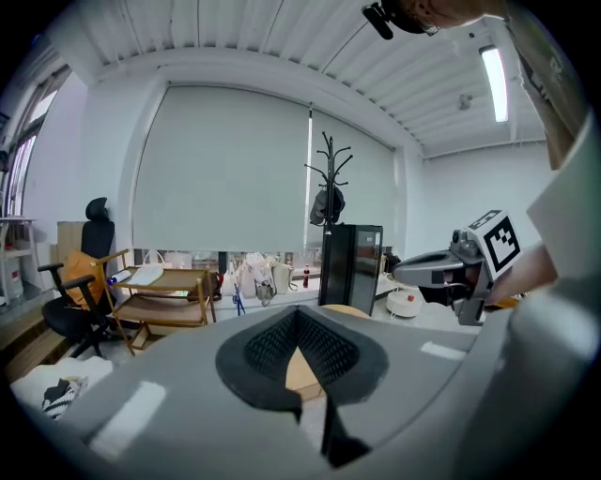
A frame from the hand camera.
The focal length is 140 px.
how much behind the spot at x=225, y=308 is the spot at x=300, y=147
Around 0.38 meters, I think.

